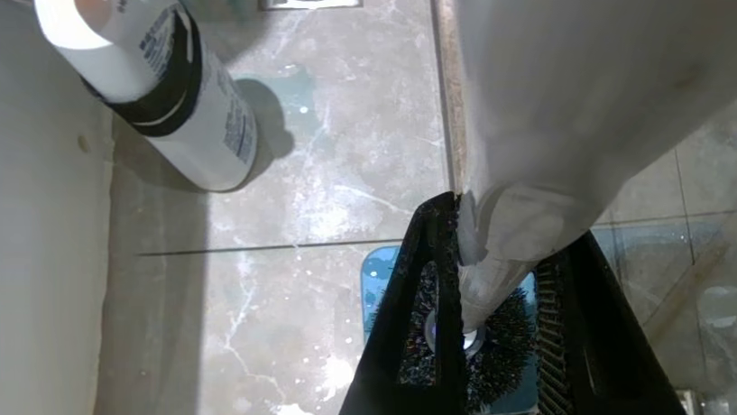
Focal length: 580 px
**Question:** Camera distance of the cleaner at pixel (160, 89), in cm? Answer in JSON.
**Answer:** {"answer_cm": 38.7}

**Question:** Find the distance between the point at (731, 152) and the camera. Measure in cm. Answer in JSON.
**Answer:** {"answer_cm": 48.7}

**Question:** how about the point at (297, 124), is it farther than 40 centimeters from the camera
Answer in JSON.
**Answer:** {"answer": true}

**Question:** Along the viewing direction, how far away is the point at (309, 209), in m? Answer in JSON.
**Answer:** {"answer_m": 0.530}

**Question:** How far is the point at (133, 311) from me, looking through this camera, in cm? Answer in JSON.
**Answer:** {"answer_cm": 51.8}

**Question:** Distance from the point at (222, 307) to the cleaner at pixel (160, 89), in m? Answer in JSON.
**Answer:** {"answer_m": 0.202}

